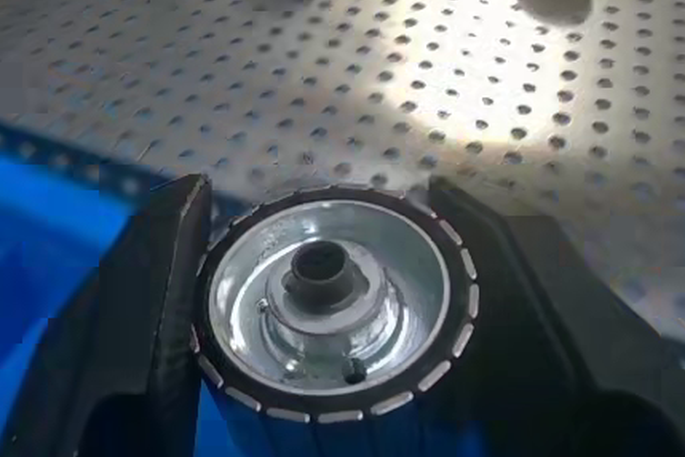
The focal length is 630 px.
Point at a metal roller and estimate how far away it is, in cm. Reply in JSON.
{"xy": [339, 291], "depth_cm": 7.9}
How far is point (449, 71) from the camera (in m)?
0.280
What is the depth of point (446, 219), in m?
0.096
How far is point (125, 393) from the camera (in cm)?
6.1
